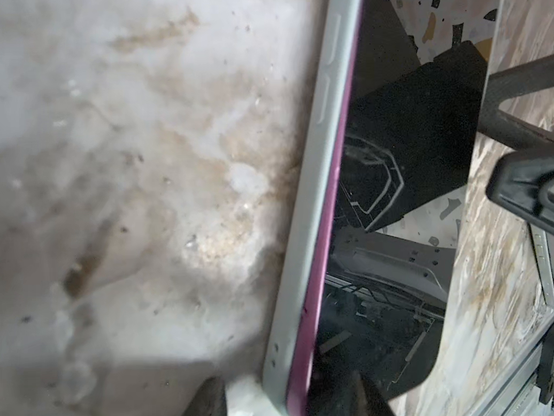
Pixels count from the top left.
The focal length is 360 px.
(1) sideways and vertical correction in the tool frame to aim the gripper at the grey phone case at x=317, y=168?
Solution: right 0.3 inches and up 2.0 inches
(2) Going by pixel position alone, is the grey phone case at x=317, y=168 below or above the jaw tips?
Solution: above
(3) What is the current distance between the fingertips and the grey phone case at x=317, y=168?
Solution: roughly 2.3 inches
